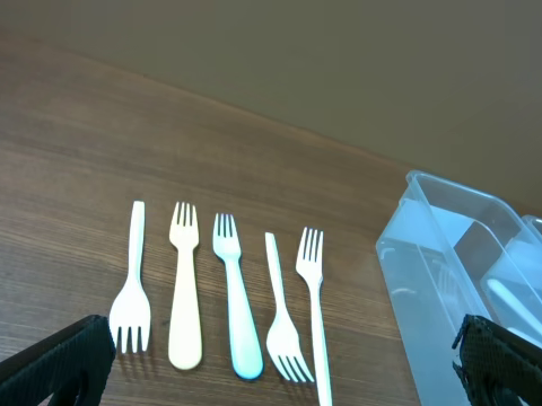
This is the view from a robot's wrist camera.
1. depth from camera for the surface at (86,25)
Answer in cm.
52.9 centimeters
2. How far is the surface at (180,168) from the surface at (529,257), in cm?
38.3 centimeters
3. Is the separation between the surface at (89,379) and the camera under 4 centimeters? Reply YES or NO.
NO
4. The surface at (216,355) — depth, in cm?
25.9 centimeters
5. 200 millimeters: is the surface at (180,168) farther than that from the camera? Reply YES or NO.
YES
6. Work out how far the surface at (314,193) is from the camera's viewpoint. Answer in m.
0.469 meters
